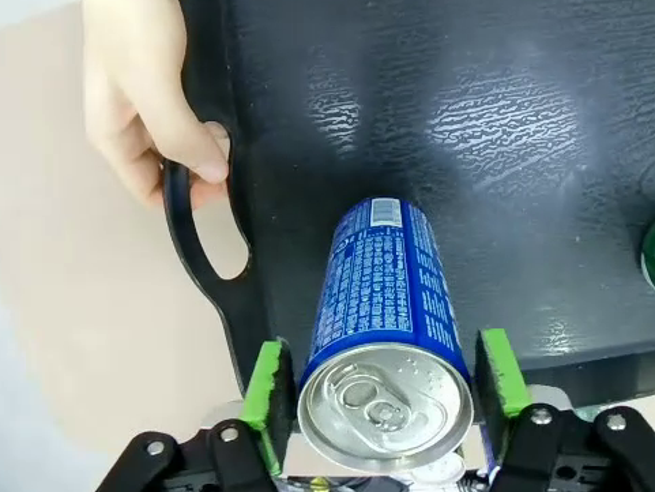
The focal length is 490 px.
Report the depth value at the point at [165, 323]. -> 53 centimetres
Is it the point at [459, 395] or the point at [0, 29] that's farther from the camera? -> The point at [0, 29]
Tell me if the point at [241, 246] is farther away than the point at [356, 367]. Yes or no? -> Yes
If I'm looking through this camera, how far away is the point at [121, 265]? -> 51 centimetres
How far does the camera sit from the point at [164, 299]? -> 52 centimetres
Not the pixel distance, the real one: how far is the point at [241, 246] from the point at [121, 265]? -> 14 centimetres
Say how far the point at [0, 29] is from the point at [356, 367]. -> 53 centimetres
